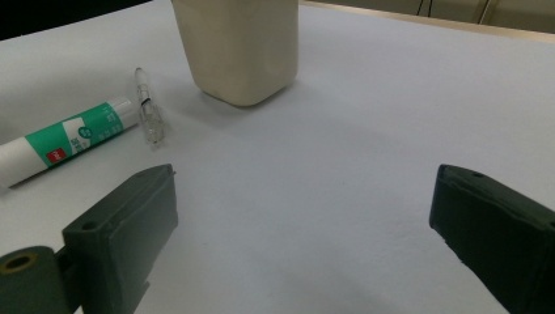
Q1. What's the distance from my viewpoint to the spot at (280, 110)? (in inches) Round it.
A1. That's 10 inches.

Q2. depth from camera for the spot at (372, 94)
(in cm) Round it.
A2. Depth: 25 centimetres.

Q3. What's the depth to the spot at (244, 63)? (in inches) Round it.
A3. 8 inches.

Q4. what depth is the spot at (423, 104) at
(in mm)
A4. Somewhere near 236 millimetres.

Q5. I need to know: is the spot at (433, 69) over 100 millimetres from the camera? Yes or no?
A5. Yes

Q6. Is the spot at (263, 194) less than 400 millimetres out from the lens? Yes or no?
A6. Yes

